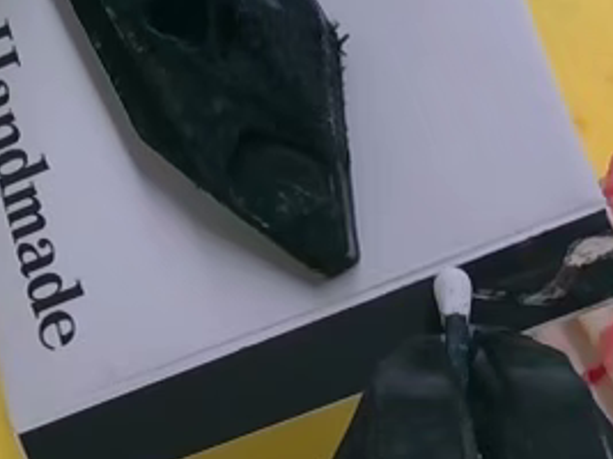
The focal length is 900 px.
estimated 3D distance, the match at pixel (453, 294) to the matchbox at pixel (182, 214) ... 4 cm
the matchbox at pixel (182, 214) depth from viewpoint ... 12 cm
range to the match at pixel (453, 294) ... 11 cm
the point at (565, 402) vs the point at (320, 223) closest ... the point at (565, 402)
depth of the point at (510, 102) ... 11 cm
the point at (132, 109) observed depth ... 12 cm
